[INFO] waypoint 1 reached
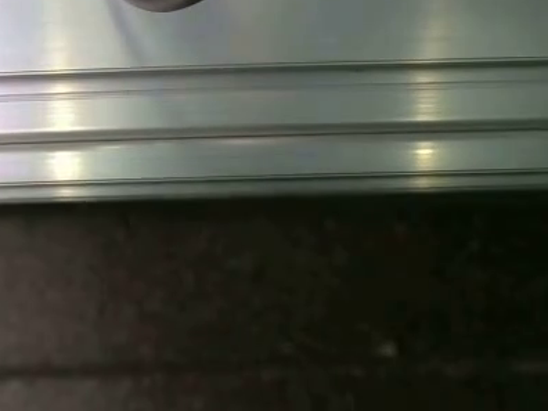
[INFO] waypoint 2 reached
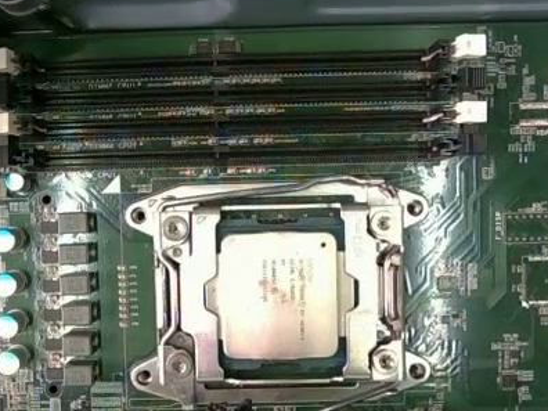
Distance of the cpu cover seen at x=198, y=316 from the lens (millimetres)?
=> 179 mm or so.
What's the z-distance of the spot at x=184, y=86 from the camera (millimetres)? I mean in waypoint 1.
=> Roughly 204 mm.
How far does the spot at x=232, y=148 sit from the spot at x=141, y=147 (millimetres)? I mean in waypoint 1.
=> It's about 35 mm.
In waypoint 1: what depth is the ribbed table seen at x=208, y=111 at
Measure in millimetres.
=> It's about 205 mm away.
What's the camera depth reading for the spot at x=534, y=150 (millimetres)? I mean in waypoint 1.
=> Close to 227 mm.
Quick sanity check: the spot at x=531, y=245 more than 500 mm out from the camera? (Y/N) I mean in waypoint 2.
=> N
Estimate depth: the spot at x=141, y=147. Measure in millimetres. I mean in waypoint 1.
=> 207 mm, roughly.
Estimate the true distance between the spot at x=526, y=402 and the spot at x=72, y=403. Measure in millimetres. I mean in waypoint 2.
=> Close to 158 mm.
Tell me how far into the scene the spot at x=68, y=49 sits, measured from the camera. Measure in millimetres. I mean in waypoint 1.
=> Around 198 mm.
